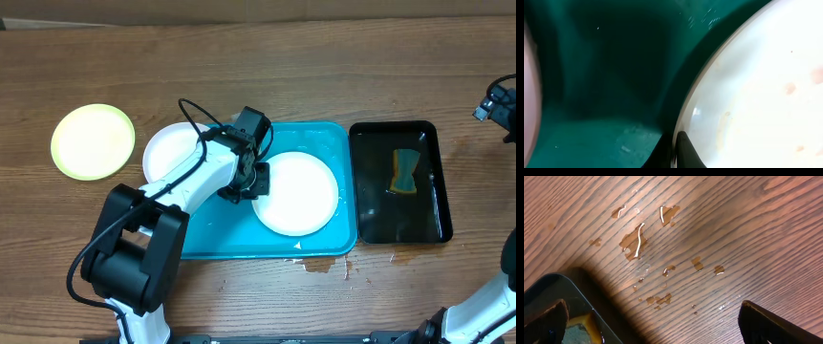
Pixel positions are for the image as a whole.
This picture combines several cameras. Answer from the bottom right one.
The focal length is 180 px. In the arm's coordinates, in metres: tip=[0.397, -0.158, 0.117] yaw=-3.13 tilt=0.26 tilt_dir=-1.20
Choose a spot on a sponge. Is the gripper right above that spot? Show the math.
Sponge: pixel (579, 331)
Going straight down, the gripper lands at: (662, 253)
Error right in the image ~ -0.096 m
Error up in the image ~ -0.089 m
Image right, in the arm's axes = (cos(yaw), sin(yaw)) = (cos(-3.13), sin(-3.13)) = (-1.000, -0.012)
Image up, in the arm's axes = (-sin(yaw), cos(yaw)) = (0.012, -1.000)
Move = error right * image right + error up * image up = -0.096 * (-1.000, -0.012) + (-0.089) * (0.012, -1.000) = (0.095, 0.090) m
New position = tip + move = (0.397, -0.158) + (0.095, 0.090) = (0.492, -0.068) m
Length of the move = sqrt(0.095**2 + 0.090**2) = 0.131 m
Lined up (within 0.02 m)? 0.131 >= 0.02, so no
